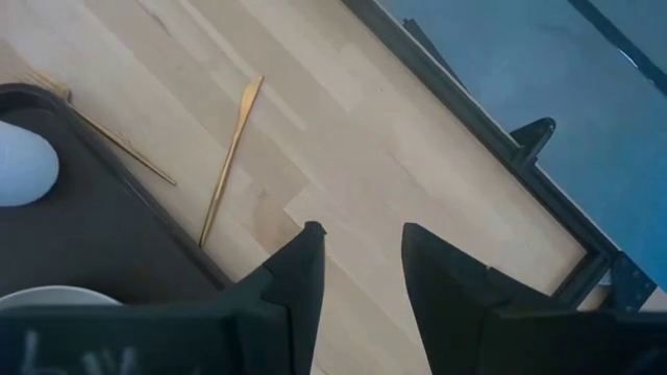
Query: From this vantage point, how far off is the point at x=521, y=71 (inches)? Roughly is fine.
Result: Maybe 17 in.
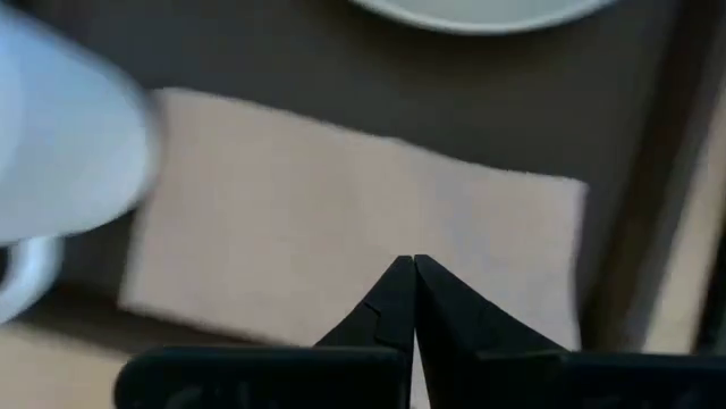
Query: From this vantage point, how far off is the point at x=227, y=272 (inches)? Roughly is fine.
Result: Maybe 7 in.
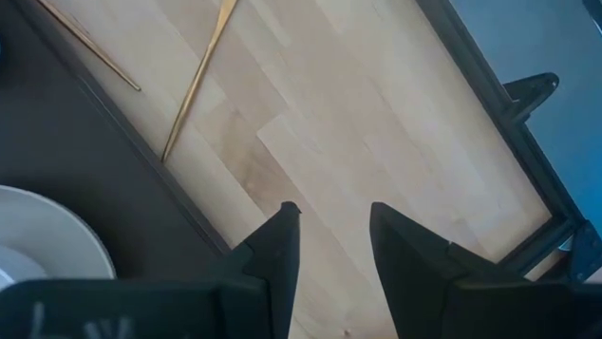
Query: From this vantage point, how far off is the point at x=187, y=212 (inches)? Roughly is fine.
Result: Maybe 13 in.
